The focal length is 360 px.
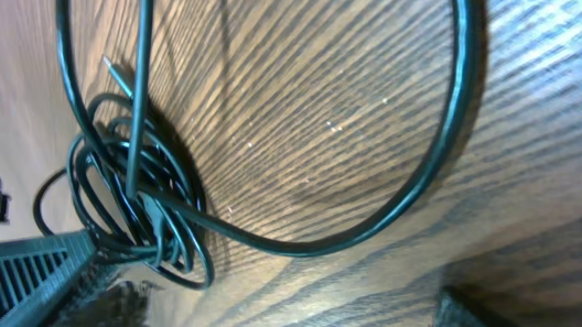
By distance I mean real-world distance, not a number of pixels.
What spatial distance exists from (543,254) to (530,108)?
3.3 centimetres

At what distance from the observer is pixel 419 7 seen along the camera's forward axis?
7.9 centimetres

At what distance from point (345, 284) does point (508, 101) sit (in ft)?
0.274

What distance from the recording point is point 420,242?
100 mm

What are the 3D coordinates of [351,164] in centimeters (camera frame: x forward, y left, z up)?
(10.8, -1.8, 0.0)

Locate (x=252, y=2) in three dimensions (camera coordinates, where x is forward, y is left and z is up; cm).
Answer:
(11.4, 1.2, 5.1)

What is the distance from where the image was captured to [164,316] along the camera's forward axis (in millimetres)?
323

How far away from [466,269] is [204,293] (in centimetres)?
18.2

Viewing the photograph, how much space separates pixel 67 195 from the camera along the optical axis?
1.521 feet

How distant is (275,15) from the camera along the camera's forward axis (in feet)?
0.358

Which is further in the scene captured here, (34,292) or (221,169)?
(34,292)

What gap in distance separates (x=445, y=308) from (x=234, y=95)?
0.100 metres

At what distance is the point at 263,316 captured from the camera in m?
0.183

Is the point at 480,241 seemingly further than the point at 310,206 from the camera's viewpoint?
No

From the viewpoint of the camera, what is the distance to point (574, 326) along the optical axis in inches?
3.06

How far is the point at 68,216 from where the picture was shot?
0.510 metres

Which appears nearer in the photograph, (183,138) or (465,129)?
(465,129)
